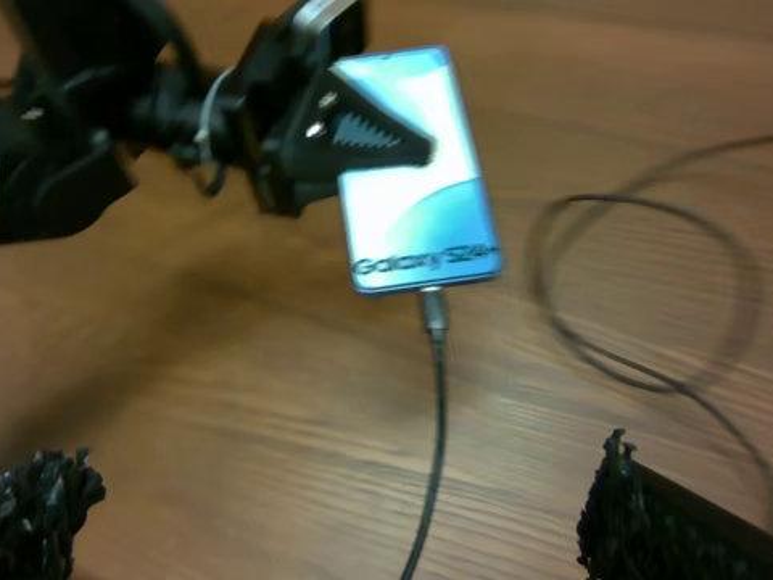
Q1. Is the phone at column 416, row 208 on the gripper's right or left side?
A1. Easy: right.

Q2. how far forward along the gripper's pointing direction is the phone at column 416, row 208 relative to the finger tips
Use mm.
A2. 187 millimetres ahead.

